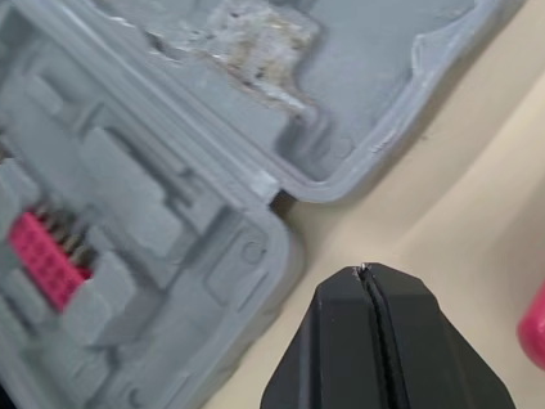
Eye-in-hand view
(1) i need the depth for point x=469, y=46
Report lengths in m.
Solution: 0.14 meters
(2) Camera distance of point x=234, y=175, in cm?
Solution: 17 centimeters
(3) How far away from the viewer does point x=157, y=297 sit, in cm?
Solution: 18 centimeters
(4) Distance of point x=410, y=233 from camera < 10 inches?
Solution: yes
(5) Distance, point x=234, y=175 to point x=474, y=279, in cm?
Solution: 8 centimeters
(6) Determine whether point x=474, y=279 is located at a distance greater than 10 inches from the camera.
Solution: no
